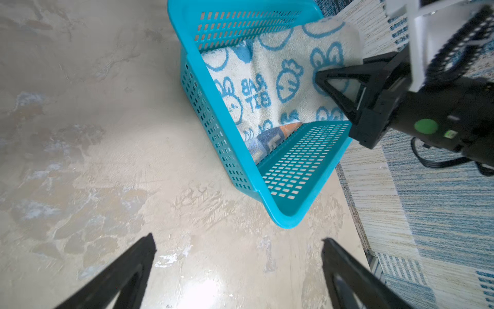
### Does the rabbit towel at (x=263, y=72) lie to the right of the claw here? Write 1 for yes and 0 for no.
1

### Ignoring horizontal offset, is the teal plastic basket at (x=285, y=181) down or up from the rabbit towel at (x=263, y=72) in the frame?
Down.

### Would the gripper fingertips undershoot the rabbit towel at (x=263, y=72) given a forward move of 9.8cm? Write 1 for yes and 0 for no.
1

### Will moving the gripper forward by 40cm undershoot the teal plastic basket at (x=285, y=181) at the fingertips? Write 1 for yes and 0 for no.
0

### Which horizontal side of the teal plastic basket at (x=285, y=181) does the robot's hand occupy in the photo?
Left.

